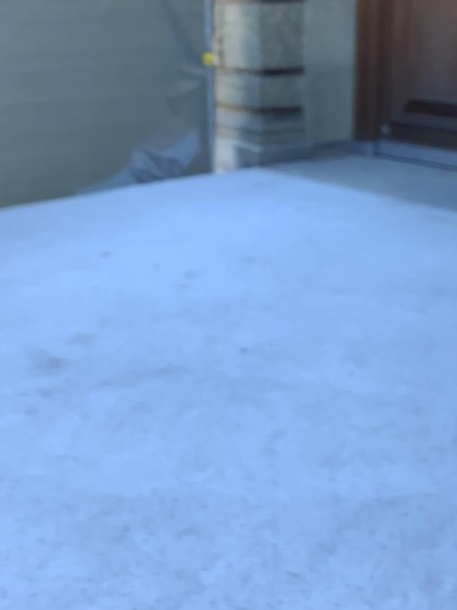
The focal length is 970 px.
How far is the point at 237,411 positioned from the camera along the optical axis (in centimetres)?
313

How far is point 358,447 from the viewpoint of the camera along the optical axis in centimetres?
290

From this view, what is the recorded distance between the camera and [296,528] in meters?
2.52

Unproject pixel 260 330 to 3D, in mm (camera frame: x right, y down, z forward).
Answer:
(122, 97, 3764)

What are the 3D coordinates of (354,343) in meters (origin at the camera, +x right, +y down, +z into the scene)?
(0.46, 0.14, 3.61)

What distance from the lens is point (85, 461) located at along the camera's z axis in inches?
112

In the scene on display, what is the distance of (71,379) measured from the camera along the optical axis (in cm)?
338

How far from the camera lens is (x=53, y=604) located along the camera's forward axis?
2.25 metres

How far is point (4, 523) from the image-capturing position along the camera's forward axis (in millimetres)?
2551

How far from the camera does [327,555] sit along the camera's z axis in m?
2.42

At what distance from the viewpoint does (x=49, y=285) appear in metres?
4.33
